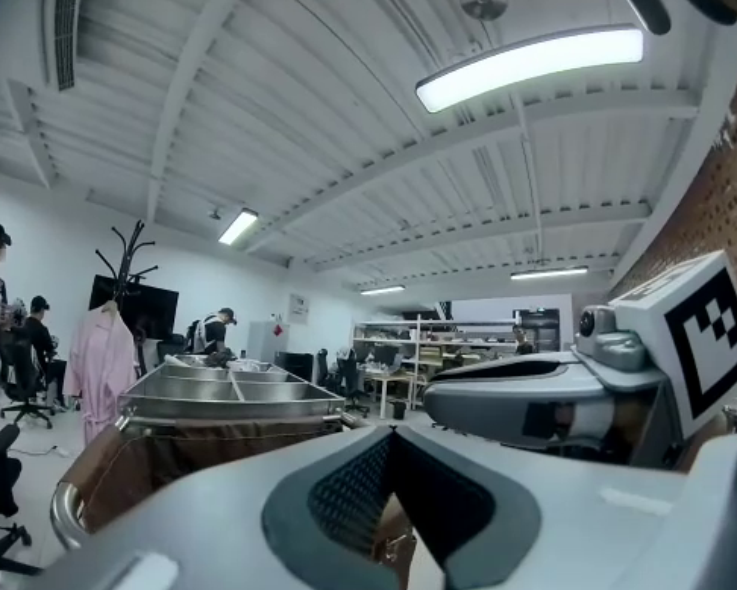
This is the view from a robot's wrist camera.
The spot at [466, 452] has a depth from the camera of 7 cm.
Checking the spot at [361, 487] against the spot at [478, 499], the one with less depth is the spot at [478, 499].
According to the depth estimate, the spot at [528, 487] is 4 cm from the camera.
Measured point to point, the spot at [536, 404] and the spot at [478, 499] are 7 cm apart.
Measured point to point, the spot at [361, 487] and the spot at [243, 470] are 5 cm apart.
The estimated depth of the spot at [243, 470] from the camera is 6 cm.
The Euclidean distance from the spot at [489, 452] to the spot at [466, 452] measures 1 cm.
